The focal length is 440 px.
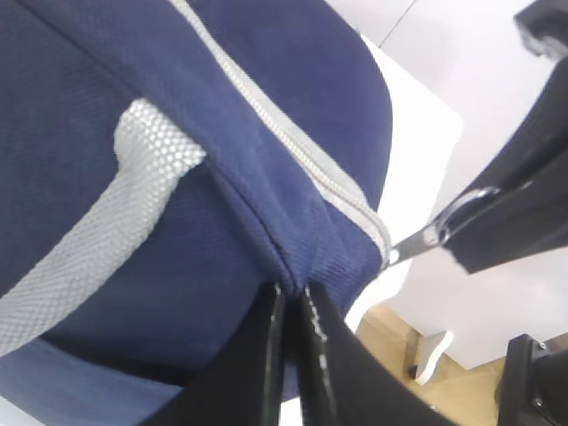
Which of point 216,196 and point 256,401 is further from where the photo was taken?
point 216,196

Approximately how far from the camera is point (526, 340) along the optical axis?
450 mm

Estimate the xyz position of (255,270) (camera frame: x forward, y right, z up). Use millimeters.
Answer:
(110, -7, -14)

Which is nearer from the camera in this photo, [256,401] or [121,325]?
[256,401]

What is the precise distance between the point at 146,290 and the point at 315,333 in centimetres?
5.3

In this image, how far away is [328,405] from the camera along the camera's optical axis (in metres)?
0.07

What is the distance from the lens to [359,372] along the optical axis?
76 millimetres

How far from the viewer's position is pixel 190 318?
0.12 meters

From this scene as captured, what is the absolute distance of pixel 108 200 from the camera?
0.11 metres

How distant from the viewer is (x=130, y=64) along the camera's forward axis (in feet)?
0.34

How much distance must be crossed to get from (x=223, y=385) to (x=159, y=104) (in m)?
0.06

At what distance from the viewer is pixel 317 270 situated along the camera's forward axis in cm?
11.4

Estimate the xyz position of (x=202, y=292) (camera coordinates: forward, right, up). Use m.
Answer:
(0.117, -0.022, -0.021)

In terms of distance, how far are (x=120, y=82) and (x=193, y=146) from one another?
2.4 centimetres

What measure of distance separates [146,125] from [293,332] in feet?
0.20

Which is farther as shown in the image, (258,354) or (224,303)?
(224,303)

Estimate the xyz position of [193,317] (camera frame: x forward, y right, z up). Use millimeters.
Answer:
(121, -25, -28)

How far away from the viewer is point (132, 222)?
110 mm

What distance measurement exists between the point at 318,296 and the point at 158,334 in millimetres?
50

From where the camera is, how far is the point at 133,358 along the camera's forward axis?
5.18 inches

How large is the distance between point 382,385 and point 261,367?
2.1 cm
